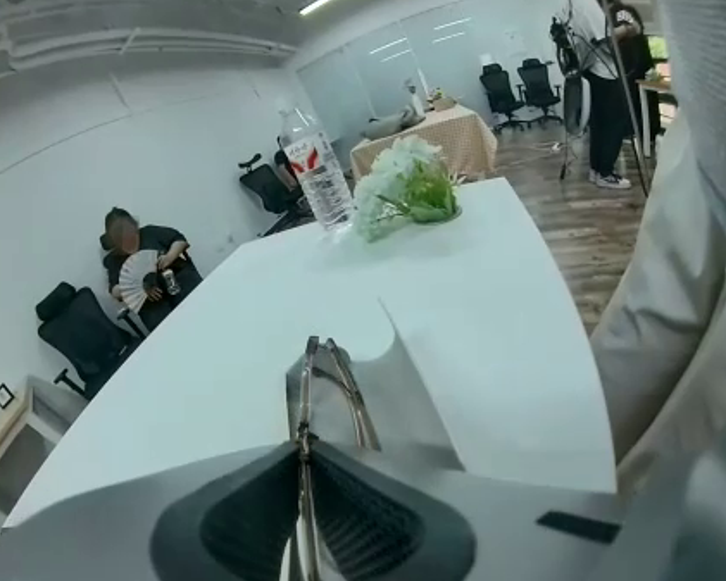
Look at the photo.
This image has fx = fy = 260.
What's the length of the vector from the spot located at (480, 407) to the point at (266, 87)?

about 5.36 m

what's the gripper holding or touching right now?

it seems to have hold of a pair of thin metal-framed glasses.

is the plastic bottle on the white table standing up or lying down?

it's standing upright.

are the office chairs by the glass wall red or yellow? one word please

black

